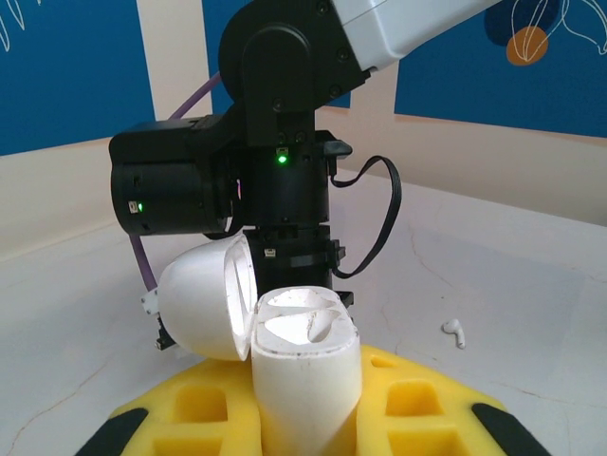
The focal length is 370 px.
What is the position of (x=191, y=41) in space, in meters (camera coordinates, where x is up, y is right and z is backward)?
(0.324, -0.199, -0.651)

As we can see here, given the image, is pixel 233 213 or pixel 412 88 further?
pixel 412 88

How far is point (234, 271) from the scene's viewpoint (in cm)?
7.3

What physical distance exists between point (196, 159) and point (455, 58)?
65.6cm

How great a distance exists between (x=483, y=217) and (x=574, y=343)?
0.983 feet

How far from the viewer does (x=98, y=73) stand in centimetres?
54.6

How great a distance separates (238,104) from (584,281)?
471 mm

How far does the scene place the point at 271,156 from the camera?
21.4 cm

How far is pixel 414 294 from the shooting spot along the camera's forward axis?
1.396 feet

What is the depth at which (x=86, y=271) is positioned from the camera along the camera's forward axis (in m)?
0.466

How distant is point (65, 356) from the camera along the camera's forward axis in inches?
13.25

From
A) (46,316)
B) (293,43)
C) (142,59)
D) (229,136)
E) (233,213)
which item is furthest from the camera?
(142,59)

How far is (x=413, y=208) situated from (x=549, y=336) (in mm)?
324

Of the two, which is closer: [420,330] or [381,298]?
[420,330]

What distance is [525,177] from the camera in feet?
2.256

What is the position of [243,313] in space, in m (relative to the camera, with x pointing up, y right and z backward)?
(-0.017, -0.012, -0.072)

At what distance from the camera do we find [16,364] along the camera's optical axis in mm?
328

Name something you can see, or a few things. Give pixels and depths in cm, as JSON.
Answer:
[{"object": "charging case", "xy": [305, 370], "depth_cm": 5.9}]
